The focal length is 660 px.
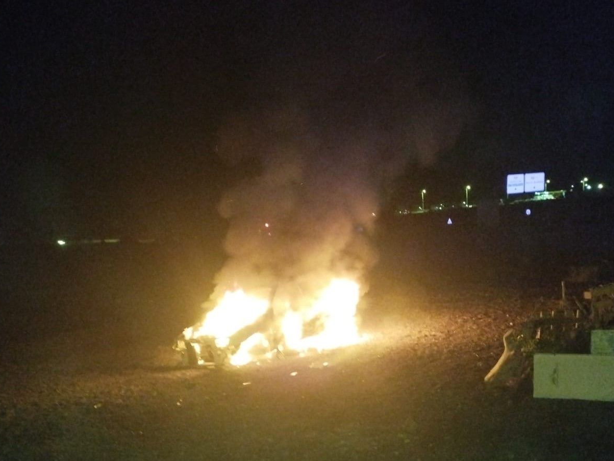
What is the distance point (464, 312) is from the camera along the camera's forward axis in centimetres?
1270

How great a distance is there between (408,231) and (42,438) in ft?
67.8

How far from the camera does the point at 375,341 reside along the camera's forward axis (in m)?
10.9

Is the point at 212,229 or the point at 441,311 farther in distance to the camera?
the point at 212,229

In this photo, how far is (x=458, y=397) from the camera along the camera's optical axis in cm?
714

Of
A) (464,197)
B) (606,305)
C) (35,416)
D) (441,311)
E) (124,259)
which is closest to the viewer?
(35,416)

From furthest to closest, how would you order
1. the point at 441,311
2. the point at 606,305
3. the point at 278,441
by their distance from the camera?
1. the point at 441,311
2. the point at 606,305
3. the point at 278,441

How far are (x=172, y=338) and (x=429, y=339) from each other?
4.93 metres

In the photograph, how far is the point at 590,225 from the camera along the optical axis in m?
24.9

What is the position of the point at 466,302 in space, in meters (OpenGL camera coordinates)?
(3.35, -1.52, -13.92)

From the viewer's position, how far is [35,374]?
9.57 m

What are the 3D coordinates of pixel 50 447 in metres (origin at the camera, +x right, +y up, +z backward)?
(-2.43, -2.05, -6.27)

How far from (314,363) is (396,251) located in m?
12.5

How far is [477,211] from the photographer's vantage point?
1205 inches

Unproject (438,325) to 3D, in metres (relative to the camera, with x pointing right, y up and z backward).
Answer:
(2.30, -1.66, -11.57)

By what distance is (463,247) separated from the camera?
77.8 feet

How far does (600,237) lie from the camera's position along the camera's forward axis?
23.1 metres

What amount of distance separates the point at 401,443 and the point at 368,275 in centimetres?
1235

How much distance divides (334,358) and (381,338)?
1.35 metres

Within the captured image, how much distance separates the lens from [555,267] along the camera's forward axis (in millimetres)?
18300

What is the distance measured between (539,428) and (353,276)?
967 cm

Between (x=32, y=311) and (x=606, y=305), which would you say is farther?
(x=32, y=311)

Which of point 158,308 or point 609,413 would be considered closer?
point 609,413
